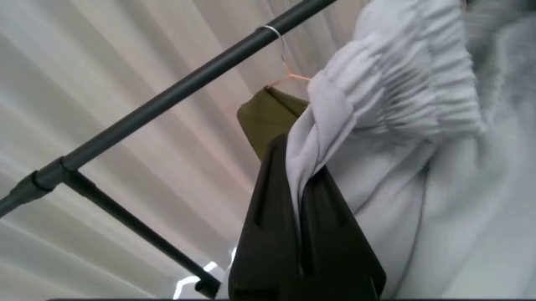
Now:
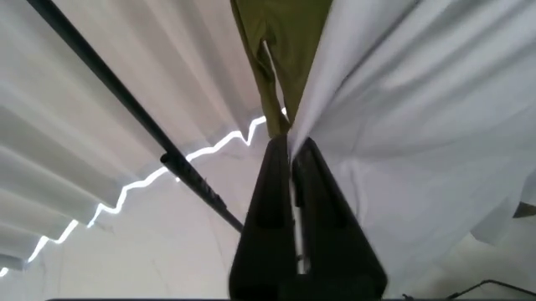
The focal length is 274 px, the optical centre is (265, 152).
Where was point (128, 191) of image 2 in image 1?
[183, 286]
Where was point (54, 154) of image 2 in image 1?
[120, 259]
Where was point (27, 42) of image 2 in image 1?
[102, 175]
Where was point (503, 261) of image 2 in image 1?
out of view
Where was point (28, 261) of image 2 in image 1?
out of view
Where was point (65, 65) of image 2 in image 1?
[129, 187]
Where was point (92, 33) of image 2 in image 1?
[149, 158]
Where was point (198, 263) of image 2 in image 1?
out of view
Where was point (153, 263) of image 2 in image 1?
out of view
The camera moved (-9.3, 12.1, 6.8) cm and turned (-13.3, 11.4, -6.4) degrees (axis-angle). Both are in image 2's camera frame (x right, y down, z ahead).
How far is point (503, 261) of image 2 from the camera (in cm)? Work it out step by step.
Same point in image 1: out of view, so can't triangulate
Estimated depth: about 88.4 cm
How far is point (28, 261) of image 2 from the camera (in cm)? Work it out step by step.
Same point in image 1: out of view, so can't triangulate
Estimated depth: about 139.9 cm
